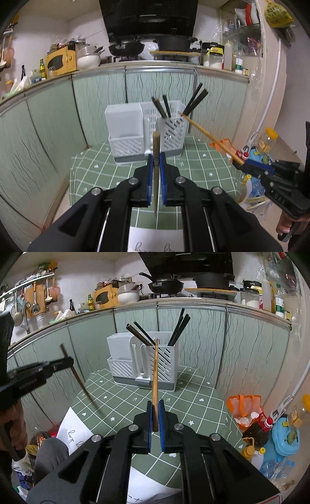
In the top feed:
Input: Please compare the spot at (154, 87) and the white utensil holder at (145, 132) and say which is nearer to the camera.
Output: white utensil holder at (145, 132)
Input: Please compare the green checked table at (193, 170) and the wooden chopstick at (155, 155) and say which is nearer to the camera.
Output: wooden chopstick
Input: Please compare the spot at (167, 32) and the spot at (98, 93) and say which is nearer to the camera.
Output: spot at (98, 93)
Input: Please compare the spot at (53, 127) and the spot at (171, 187) and say which is nearer to the camera.
Output: spot at (171, 187)
Input: Please compare the spot at (221, 139) and the spot at (157, 97) and say which is nearer to the camera.
Output: spot at (157, 97)
